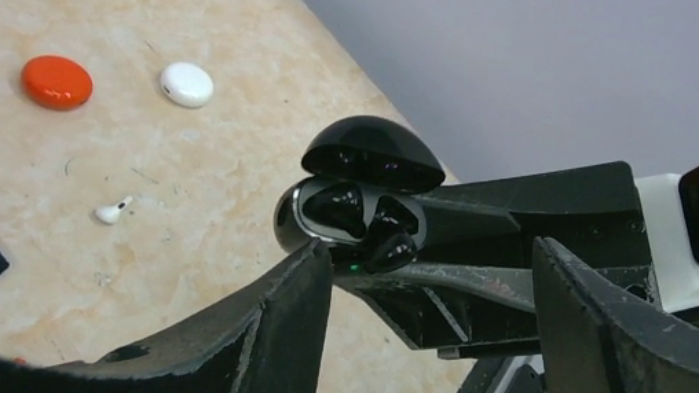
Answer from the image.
Given the gripper's current pointing direction, how far ahead of the fingertips is the open charging case seen at column 357, row 212? No need to be exact. Tell me briefly.
Something like 15 mm.
Which side of the fingers is the open charging case seen at column 357, row 212 on, and how far over? No need to be exact. Answer in a sentence.
I'd say 23 mm left.
